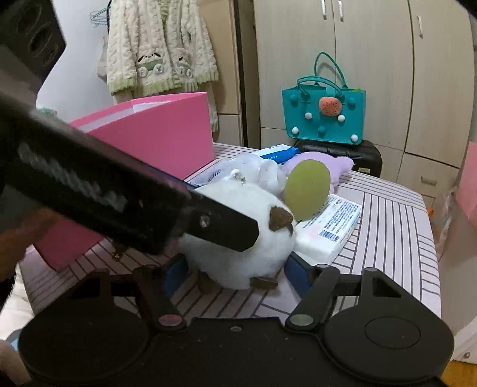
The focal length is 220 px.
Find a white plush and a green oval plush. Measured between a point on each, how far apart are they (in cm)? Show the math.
White plush: pixel (232, 269), depth ≈ 12.6 cm
Green oval plush: pixel (307, 187), depth ≈ 17.5 cm
Offset across the image ≈ 8.0 cm
Depth offset = 17.5 - 12.6 = 4.9 cm
Total distance = √(offset across the image² + depth offset²) = √(8.0² + 4.9²) = 9.4 cm
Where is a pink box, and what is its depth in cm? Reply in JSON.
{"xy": [166, 132], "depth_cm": 24.2}
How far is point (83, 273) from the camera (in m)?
0.163
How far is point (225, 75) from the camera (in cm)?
103.2
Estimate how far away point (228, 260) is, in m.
0.125
